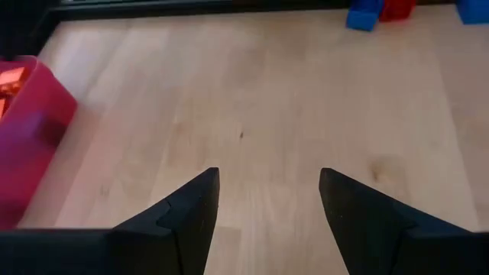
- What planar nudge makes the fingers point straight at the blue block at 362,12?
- 12.0 centimetres right and 9.6 centimetres up.
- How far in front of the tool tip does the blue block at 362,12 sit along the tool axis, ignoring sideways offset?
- Roughly 21.3 centimetres.
